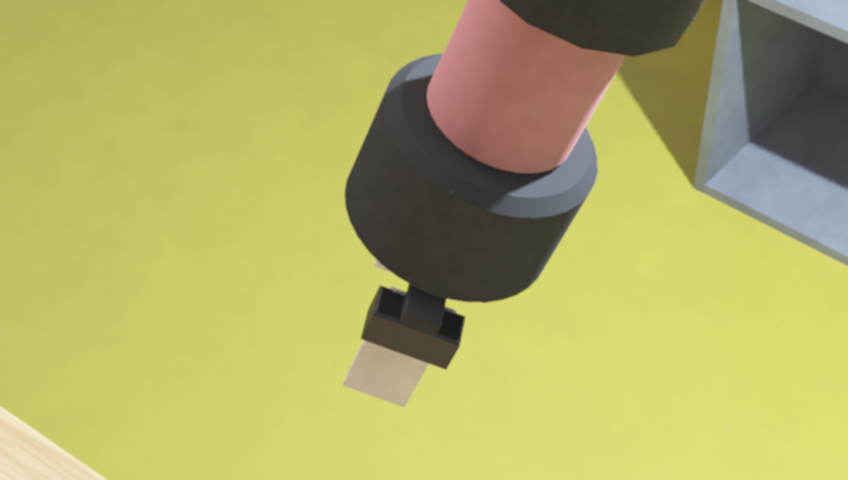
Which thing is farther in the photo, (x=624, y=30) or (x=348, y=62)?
(x=348, y=62)

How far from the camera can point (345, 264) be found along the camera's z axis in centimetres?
162.7

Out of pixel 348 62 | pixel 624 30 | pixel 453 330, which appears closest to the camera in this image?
pixel 624 30

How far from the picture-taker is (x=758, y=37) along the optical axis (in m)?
1.615

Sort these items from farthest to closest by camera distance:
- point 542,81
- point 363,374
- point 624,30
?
point 363,374 > point 542,81 > point 624,30

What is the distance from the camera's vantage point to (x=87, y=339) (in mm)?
1553

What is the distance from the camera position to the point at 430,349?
1.611 ft

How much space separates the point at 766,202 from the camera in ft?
5.482

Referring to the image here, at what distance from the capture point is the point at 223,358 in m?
1.533

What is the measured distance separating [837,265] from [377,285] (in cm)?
49.1

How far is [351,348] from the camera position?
154.1 cm

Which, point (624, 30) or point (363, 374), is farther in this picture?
point (363, 374)

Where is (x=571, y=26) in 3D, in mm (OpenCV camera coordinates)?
(39, -57, 406)

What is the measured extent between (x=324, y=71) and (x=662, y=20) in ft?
4.841

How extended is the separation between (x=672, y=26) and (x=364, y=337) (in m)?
0.147

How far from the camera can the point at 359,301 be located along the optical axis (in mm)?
1588

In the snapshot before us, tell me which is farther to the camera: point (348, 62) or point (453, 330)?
point (348, 62)

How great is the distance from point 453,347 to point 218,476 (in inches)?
38.55

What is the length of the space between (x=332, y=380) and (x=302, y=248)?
7.53 inches

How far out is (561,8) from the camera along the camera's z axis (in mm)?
403

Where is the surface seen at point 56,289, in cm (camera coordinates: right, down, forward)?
(-38.8, 5.2, 160.4)

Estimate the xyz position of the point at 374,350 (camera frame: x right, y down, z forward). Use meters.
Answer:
(-0.017, 0.037, 0.512)

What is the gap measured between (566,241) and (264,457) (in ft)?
1.384
